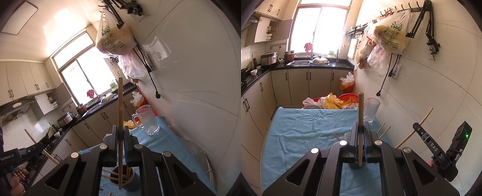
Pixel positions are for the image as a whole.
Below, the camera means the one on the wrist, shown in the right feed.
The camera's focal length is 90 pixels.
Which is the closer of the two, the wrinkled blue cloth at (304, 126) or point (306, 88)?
Going with the wrinkled blue cloth at (304, 126).
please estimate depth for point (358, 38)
124.5 centimetres from the camera.
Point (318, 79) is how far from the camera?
It's 132.2 centimetres away.
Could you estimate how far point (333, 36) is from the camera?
About 149.5 centimetres.
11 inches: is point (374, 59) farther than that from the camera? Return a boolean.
True
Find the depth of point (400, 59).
Looks like 55.7 centimetres.
